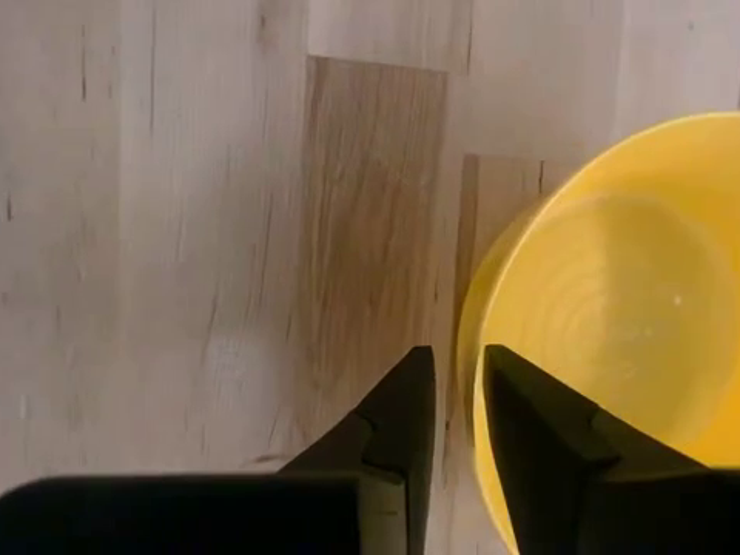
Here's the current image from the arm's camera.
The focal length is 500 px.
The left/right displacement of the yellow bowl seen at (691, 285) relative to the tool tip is 76mm to the right.
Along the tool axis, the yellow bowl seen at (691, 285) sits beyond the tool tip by 47mm.
